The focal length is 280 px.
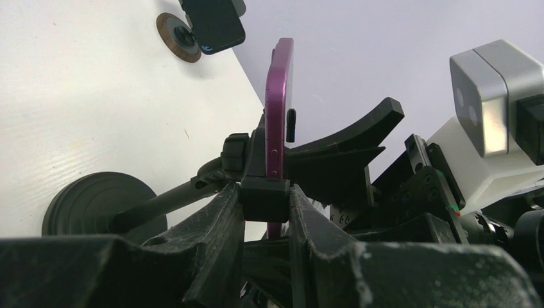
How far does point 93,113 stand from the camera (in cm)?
30.3

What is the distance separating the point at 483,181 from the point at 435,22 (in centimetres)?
55.4

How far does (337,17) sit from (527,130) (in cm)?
57.6

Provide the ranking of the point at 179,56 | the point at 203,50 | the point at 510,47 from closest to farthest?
the point at 510,47
the point at 203,50
the point at 179,56

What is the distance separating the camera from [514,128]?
0.387 ft

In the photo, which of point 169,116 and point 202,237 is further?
point 169,116

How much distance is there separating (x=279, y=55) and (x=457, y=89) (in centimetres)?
9.4

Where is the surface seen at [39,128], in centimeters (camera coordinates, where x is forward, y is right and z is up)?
(25.3, -21.8, 2.6)

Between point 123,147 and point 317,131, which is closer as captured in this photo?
point 123,147

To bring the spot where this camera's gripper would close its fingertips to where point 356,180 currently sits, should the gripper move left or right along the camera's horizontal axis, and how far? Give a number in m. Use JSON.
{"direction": "right", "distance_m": 0.066}

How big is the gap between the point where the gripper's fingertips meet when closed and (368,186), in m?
0.084

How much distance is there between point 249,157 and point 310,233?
0.236ft

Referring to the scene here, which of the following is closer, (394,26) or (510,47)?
(510,47)

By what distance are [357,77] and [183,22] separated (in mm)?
382

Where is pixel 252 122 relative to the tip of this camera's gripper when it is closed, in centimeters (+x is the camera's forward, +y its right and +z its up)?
(45.8, -4.6, 9.3)

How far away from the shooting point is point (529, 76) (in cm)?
10.8

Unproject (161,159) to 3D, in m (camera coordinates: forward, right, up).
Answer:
(0.360, -0.148, -0.003)

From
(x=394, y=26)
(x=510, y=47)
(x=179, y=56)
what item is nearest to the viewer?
(x=510, y=47)

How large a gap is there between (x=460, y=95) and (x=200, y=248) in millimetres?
141

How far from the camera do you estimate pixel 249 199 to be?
12.7cm

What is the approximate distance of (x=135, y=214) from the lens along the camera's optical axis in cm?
25.0

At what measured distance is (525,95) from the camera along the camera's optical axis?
109 millimetres

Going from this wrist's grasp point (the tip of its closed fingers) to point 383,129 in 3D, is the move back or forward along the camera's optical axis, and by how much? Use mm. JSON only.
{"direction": "forward", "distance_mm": 40}

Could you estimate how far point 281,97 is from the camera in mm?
106

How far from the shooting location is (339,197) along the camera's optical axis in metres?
0.223

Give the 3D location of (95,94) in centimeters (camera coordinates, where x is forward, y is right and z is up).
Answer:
(31.4, -20.6, 7.1)

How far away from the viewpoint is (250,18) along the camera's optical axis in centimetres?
66.1
